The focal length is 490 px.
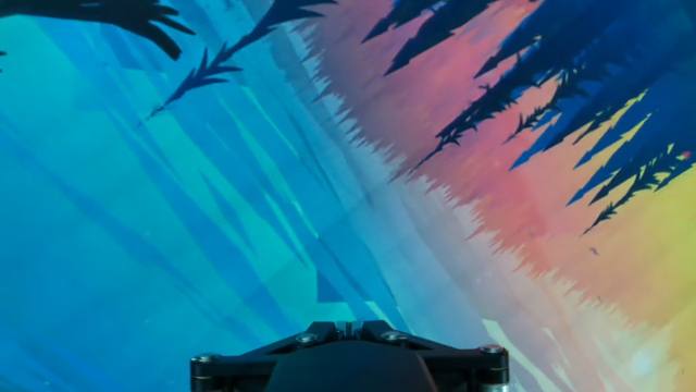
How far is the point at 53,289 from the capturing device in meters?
0.244

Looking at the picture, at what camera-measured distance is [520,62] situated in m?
0.287

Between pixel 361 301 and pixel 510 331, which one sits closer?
pixel 361 301

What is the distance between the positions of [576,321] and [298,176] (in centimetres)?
21.4

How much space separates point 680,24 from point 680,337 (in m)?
0.220

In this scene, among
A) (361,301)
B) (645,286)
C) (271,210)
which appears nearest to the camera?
(271,210)

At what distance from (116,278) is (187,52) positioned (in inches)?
4.68

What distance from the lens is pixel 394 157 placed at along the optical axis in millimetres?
277

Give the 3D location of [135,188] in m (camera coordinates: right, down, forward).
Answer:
(-0.108, -0.007, 0.247)

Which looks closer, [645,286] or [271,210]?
[271,210]

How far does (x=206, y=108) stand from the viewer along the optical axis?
0.249 meters

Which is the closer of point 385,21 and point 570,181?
point 385,21

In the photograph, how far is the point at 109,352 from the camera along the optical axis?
10.09 inches

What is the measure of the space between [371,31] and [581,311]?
230 mm

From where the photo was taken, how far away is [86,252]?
0.806 feet

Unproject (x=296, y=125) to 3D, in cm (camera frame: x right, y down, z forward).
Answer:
(-3.0, -4.1, 26.1)

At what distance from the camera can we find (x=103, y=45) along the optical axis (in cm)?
23.3

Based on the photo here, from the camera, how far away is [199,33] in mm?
242

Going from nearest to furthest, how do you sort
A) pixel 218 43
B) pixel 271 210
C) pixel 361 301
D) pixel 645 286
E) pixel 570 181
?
pixel 218 43 < pixel 271 210 < pixel 361 301 < pixel 570 181 < pixel 645 286

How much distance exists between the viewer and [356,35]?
0.261m

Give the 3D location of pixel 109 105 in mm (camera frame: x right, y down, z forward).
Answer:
(-117, -47, 237)

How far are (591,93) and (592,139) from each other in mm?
29

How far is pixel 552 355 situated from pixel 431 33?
0.225m
